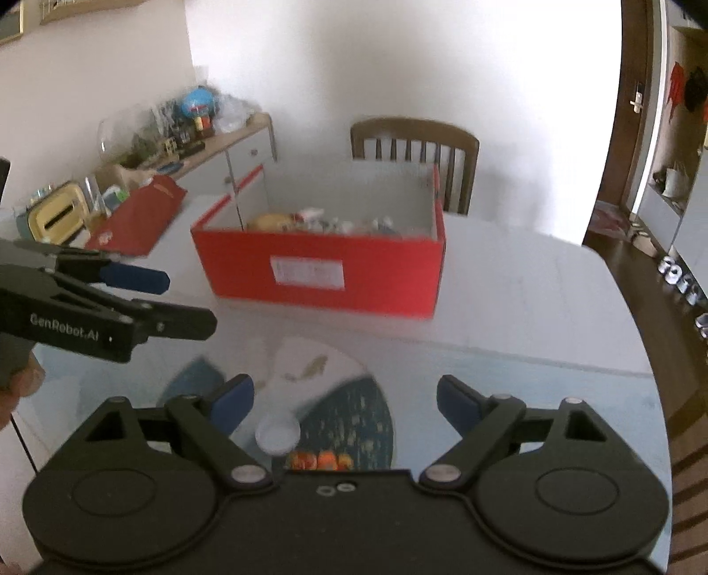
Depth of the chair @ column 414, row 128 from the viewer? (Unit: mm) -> Approx. 991 millimetres
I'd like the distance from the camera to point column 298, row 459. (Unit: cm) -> Approx. 24.7 centimetres
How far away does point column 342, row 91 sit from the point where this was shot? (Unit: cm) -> Approx. 99.4 centimetres
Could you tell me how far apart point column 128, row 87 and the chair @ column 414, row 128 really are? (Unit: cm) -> Approx. 101.8 centimetres
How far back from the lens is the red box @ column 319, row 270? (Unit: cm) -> Approx. 34.1 centimetres
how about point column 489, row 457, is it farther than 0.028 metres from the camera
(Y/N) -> Y
